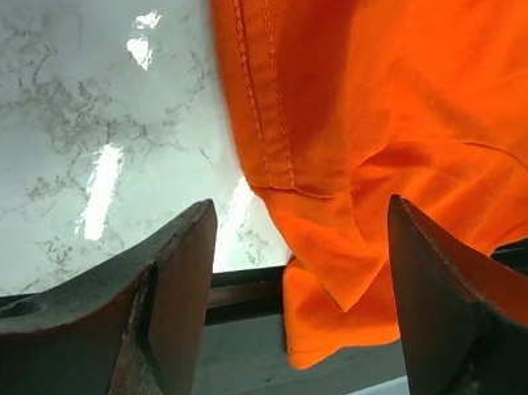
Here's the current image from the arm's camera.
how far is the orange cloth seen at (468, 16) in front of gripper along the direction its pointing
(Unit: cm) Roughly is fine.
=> 7 centimeters
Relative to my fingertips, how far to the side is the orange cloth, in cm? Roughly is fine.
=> 6 centimeters to the right
